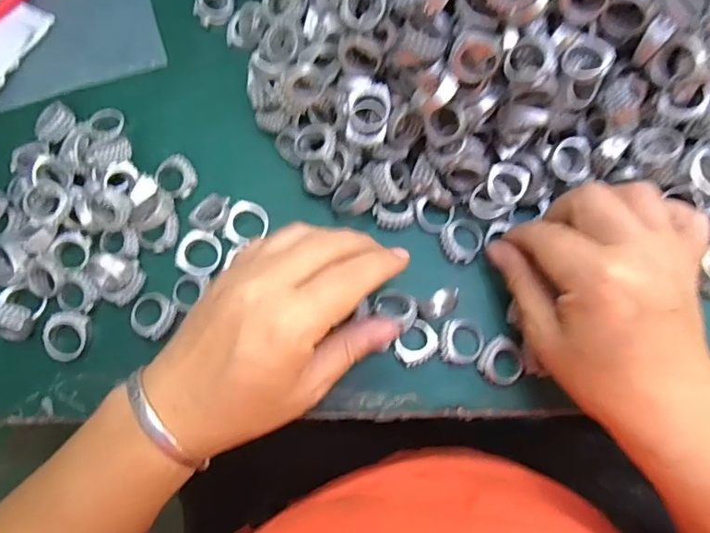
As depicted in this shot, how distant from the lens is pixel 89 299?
294mm

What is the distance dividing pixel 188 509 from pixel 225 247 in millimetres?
255

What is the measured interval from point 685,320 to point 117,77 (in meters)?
0.34

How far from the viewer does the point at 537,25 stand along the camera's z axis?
0.26 m

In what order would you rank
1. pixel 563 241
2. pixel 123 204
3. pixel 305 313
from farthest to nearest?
pixel 123 204 → pixel 563 241 → pixel 305 313

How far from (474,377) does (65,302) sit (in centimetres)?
23.6

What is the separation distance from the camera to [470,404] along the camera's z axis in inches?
11.81

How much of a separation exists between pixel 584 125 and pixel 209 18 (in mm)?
242

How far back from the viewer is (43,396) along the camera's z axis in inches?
11.50

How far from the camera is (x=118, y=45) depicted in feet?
1.08

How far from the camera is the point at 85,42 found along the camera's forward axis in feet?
1.07

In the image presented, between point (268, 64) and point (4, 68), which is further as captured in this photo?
point (4, 68)

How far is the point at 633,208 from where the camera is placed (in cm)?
24.8

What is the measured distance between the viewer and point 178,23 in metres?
0.33

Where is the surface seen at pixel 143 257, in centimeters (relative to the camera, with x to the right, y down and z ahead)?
(-12.4, -0.6, 30.4)

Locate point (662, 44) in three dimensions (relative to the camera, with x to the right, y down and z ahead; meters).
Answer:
(0.151, -0.109, 0.255)

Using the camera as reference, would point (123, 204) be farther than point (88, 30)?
No

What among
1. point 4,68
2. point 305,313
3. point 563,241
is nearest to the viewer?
point 305,313

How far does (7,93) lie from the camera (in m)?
0.32

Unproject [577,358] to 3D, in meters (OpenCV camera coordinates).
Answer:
(0.100, 0.041, 0.242)

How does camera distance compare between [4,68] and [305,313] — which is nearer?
[305,313]

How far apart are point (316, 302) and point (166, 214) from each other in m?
0.13

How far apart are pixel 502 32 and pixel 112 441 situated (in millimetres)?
266
